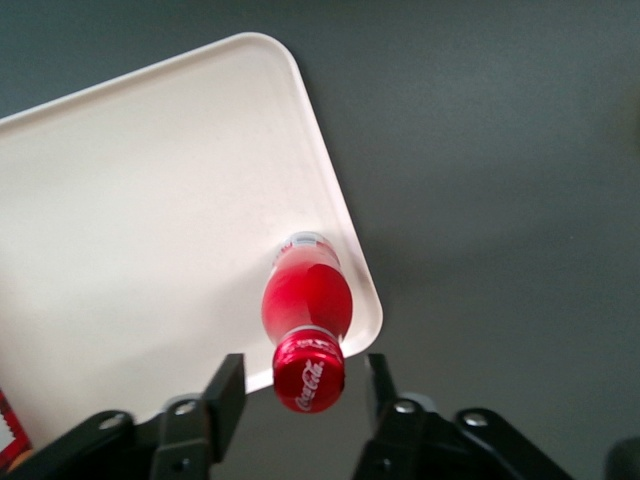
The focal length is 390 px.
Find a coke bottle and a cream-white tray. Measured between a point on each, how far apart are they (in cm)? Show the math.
Coke bottle: at (305, 309), depth ≈ 18.1 cm
Cream-white tray: at (150, 230), depth ≈ 30.8 cm
Gap in the image plane ≈ 13.7 cm
Depth gap = 30.8 - 18.1 = 12.7 cm
Total distance = √(gap in the image plane² + depth gap²) = √(13.7² + 12.7²) = 18.7 cm
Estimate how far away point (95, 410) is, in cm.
32.9
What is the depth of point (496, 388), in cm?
35.6
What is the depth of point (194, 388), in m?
0.33
